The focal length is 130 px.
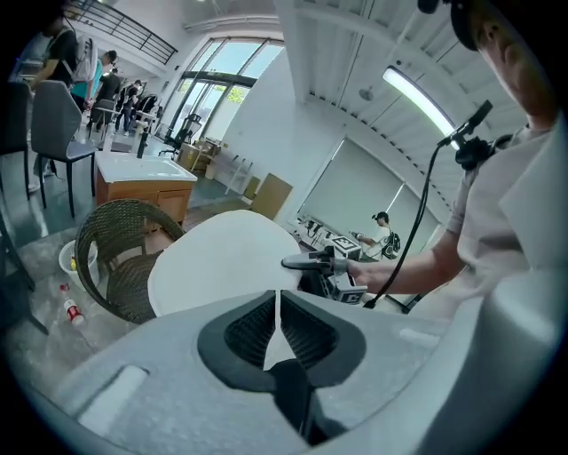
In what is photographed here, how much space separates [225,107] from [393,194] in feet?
16.434

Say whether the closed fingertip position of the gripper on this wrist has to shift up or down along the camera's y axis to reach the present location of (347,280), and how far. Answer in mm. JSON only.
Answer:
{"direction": "down", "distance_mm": 51}

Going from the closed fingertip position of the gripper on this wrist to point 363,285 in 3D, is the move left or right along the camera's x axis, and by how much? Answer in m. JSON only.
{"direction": "right", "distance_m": 0.158}

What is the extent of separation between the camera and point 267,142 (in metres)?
2.660

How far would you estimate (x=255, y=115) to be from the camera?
2543 mm

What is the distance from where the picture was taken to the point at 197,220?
4.599ft

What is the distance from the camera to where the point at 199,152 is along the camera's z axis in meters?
2.328

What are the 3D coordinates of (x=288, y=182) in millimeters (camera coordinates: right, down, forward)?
(135, -950, 2806)

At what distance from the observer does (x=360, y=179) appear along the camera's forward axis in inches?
104.30

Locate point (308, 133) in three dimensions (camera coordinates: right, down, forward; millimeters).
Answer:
(551, -1986, 2504)

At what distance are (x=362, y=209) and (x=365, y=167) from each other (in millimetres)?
948

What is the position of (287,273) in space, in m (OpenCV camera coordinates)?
(0.012, 0.103, 0.287)

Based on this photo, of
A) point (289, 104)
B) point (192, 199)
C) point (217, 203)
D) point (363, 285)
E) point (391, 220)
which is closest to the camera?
point (363, 285)

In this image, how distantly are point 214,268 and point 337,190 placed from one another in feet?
9.868

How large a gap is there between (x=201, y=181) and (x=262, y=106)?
2210 millimetres

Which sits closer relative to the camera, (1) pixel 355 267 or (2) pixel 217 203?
(1) pixel 355 267

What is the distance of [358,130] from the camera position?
2.275 meters

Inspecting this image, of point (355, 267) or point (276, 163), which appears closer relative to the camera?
point (355, 267)

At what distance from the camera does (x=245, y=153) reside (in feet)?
9.120

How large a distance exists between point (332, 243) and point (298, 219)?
273.7cm

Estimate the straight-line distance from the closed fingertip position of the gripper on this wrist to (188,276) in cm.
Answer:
17.2

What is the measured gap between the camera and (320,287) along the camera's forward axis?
0.263m

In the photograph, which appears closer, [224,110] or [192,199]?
[192,199]

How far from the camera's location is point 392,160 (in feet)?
7.556

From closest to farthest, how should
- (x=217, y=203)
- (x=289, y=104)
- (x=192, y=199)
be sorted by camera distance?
(x=192, y=199)
(x=217, y=203)
(x=289, y=104)

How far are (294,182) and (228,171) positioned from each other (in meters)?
1.484

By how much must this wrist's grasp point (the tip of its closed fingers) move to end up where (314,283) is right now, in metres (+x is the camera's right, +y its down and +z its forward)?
(0.060, 0.069, 0.159)
